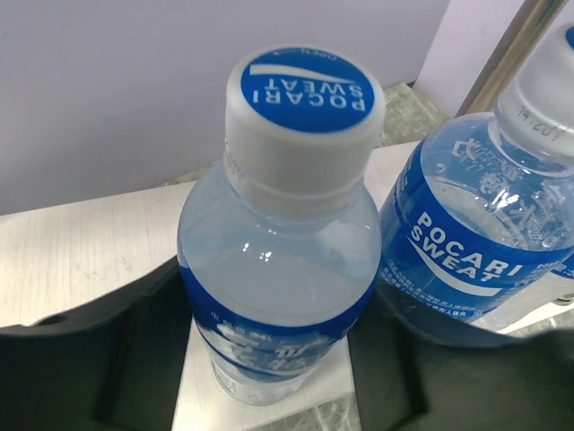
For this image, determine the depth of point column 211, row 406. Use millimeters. ~213 millimetres.
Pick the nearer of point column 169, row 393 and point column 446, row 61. Point column 169, row 393.
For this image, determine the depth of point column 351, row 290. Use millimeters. ~91 millimetres.
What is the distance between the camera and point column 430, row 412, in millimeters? ~63 millimetres.
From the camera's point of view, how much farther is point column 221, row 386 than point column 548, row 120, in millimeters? ~130 millimetres.
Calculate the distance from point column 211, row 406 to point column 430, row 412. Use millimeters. ~184 millimetres.
